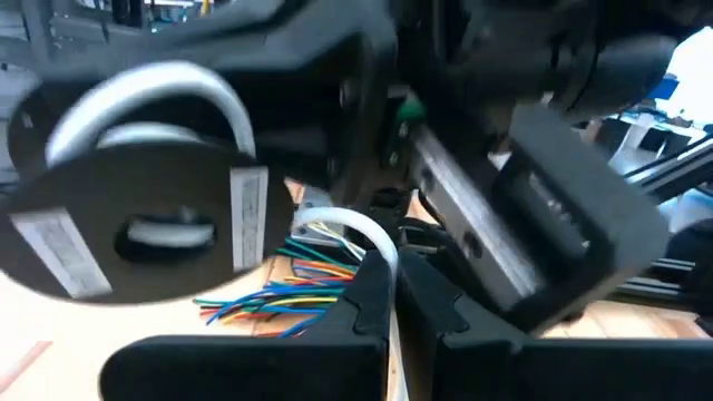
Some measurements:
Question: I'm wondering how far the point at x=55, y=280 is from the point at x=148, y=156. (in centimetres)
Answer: 4.1

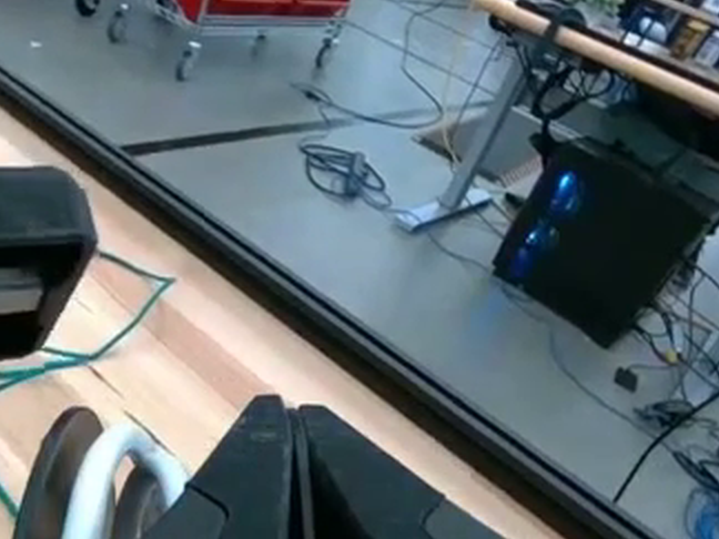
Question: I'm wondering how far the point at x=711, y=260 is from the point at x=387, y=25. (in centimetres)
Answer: 318.0

